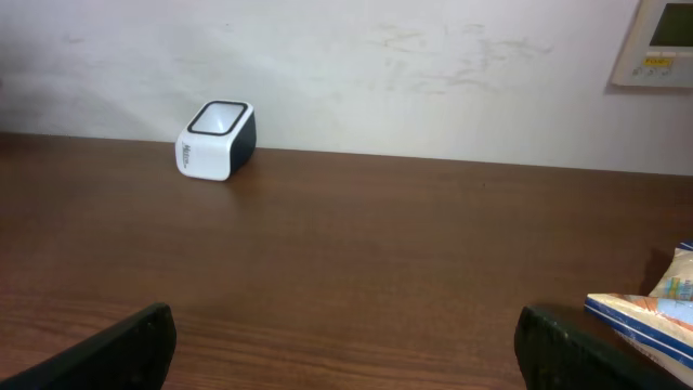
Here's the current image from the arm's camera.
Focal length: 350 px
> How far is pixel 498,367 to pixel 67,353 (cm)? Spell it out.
Twenty-nine centimetres
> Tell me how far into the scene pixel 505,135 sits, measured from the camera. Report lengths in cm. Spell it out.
Fifty-nine centimetres
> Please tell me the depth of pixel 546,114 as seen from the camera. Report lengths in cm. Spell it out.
Fifty-six centimetres
